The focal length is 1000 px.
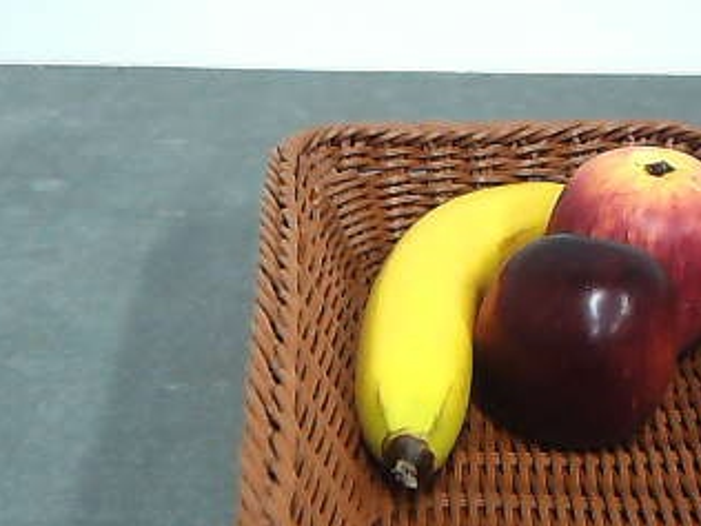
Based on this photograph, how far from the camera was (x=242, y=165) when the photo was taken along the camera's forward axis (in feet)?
1.883

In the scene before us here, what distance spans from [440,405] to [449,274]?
7.1 cm

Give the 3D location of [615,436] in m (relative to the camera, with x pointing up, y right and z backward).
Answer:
(-0.054, 0.083, -0.311)

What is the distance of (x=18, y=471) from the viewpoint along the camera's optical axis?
1.067 ft

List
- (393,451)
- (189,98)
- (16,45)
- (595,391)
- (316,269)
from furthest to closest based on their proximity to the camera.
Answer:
(16,45) → (189,98) → (316,269) → (595,391) → (393,451)

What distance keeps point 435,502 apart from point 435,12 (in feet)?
1.604

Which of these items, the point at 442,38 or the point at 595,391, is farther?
the point at 442,38

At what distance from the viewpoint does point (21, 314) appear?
41.9cm

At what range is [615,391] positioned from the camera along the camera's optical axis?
301mm

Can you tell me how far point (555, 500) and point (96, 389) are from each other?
173mm

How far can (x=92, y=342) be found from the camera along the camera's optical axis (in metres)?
0.399

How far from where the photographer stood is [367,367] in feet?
0.990

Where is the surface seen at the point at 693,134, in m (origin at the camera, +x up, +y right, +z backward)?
(0.054, 0.146, -0.435)

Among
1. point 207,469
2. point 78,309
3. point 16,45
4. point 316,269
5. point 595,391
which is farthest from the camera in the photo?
point 16,45

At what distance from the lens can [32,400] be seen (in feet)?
1.186

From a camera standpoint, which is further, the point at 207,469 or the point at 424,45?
the point at 424,45

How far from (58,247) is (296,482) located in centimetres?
28.1

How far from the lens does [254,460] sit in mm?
234

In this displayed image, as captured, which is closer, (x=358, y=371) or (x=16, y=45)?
(x=358, y=371)

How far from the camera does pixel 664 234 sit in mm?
337

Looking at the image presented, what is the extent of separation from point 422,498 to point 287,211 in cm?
11.7

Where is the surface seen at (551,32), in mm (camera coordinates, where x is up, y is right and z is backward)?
(161, 141, -729)

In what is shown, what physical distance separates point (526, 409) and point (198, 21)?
0.486 m
